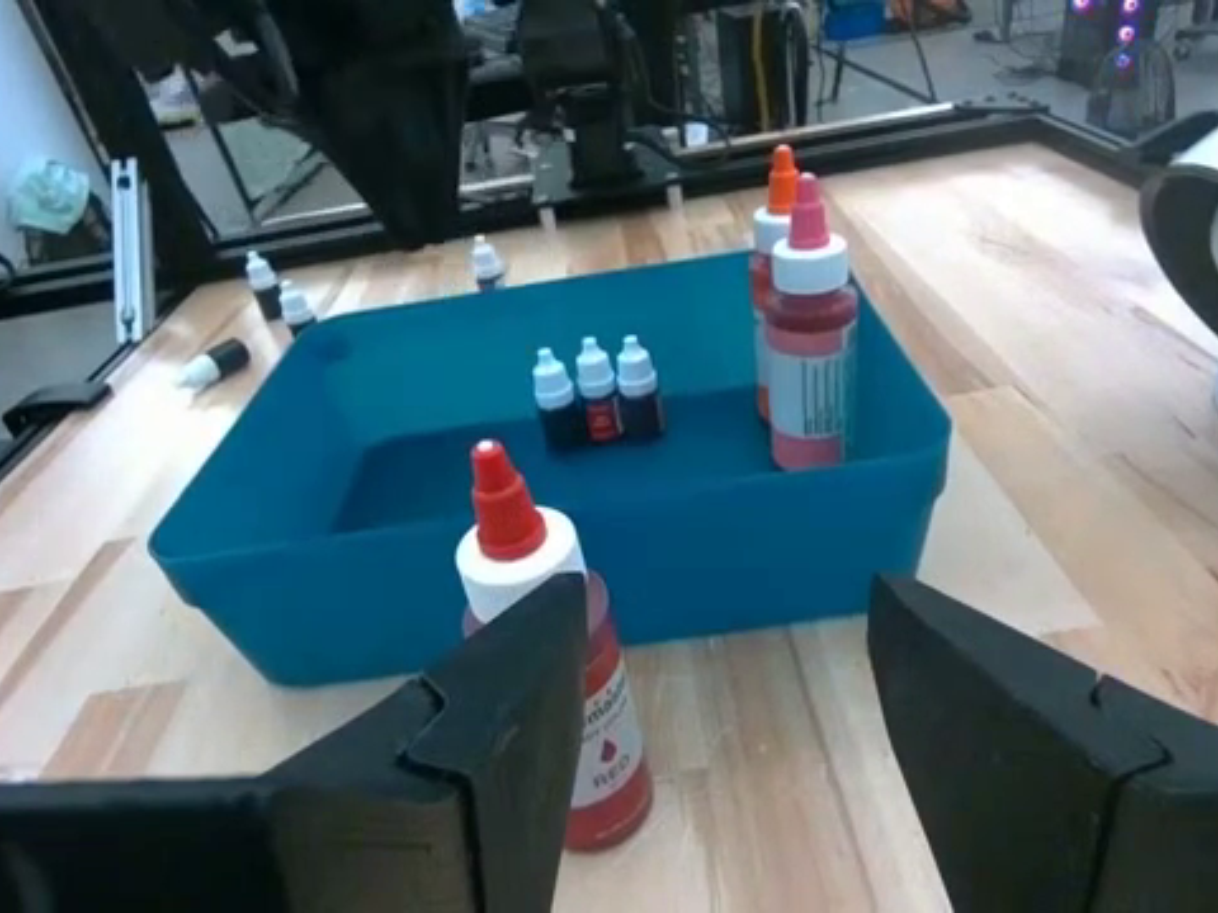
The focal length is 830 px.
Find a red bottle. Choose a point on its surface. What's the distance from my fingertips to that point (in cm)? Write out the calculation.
Where the fingertips would meet: at (724, 601), depth ≈ 10.9 cm
Red bottle: at (813, 300), depth ≈ 29.9 cm
Ahead = object depth - fingertip depth = 29.9 - 10.9 = 19.0 cm
Right of the fingertips ≈ 5.1 cm
Down from the fingertips ≈ -7.7 cm
Straight-line distance = √(ahead² + right² + down²) = √(19.0² + 5.1² + (-7.7)²) = 21.1 cm
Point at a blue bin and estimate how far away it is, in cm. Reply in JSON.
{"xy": [688, 495], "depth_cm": 23.8}
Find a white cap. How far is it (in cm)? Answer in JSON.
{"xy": [638, 379], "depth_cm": 36.9}
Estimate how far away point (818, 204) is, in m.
0.293
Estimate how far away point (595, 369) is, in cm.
37.1
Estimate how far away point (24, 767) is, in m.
0.281
